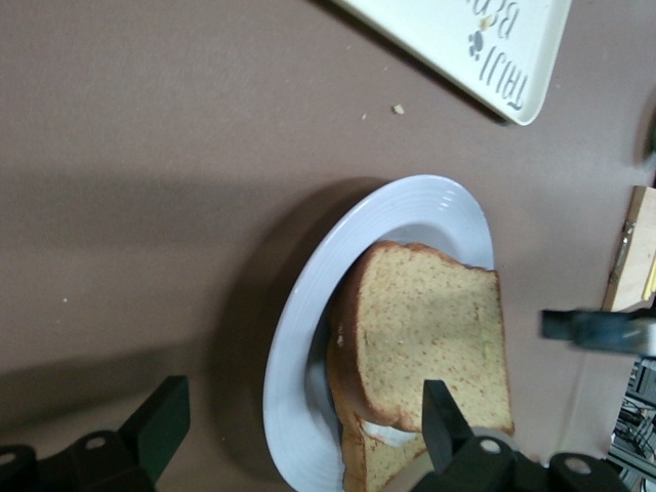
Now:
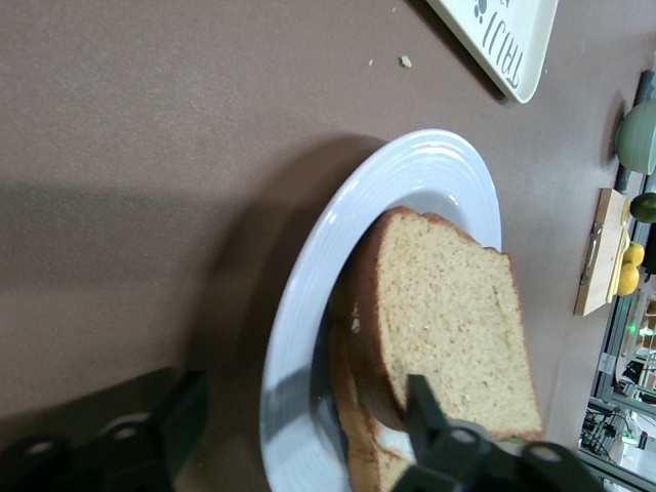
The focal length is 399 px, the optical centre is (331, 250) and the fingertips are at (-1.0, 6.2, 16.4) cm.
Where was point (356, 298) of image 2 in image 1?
[341, 318]
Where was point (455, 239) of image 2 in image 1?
[438, 263]
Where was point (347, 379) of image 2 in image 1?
[340, 379]
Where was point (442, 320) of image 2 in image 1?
[416, 335]
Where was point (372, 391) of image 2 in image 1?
[351, 392]
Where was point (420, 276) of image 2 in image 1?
[398, 299]
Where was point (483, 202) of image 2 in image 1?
[471, 226]
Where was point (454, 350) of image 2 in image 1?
[426, 360]
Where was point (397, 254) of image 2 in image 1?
[377, 282]
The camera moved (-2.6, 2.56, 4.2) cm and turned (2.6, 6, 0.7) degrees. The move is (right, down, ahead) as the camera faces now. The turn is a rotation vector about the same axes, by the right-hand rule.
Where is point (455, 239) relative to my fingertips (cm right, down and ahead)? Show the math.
Match in image 1: (438, 263)
Lens distortion: small
Without the rotation = (438, 263) rotated by (-2.6, -6, -0.7) degrees = (395, 280)
Parallax in x = 395 - 455 = -60 px
Pixels from centre = 395 - 331 = 64 px
Depth = (focal length * move right - pixels from centre * move ahead) / parallax = (399 * (-2.6) - 64 * 4.2) / (-60) = (-1037.4 - 268.8) / (-60) = -1306.2 / (-60) = 21.8 cm
Right of the camera = (x - centre x) * depth / focal length = (455 - 331) * 21.8 / 399 = 6.8 cm
Down from the camera = (y - centre y) * depth / focal length = (239 - 250) * 21.8 / 399 = -0.6 cm
From the fingertips = (right, down, depth) - fingertips = (6.8, -0.6, 21.8) - (-1.0, 6.2, 16.4) = (7.8, -6.8, 5.4) cm
Would closing now pinch that exact spot? no
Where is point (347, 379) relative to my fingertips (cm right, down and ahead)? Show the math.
Match in image 1: (340, 379)
Lens distortion: small
Without the rotation = (340, 379) rotated by (-2.6, -6, -0.7) degrees = (300, 400)
Parallax in x = 300 - 347 = -47 px
Pixels from centre = 300 - 331 = -31 px
Depth = (focal length * move right - pixels from centre * move ahead) / parallax = (399 * (-2.6) - (-31) * 4.2) / (-47) = (-1037.4 - (-130.2)) / (-47) = -907.2 / (-47) = 19.3 cm
Right of the camera = (x - centre x) * depth / focal length = (347 - 331) * 19.3 / 399 = 0.8 cm
Down from the camera = (y - centre y) * depth / focal length = (379 - 250) * 19.3 / 399 = 6.2 cm
From the fingertips = (right, down, depth) - fingertips = (0.8, 6.2, 19.3) - (-1.0, 6.2, 16.4) = (1.8, 0.0, 2.9) cm
Would closing now pinch that exact spot? no
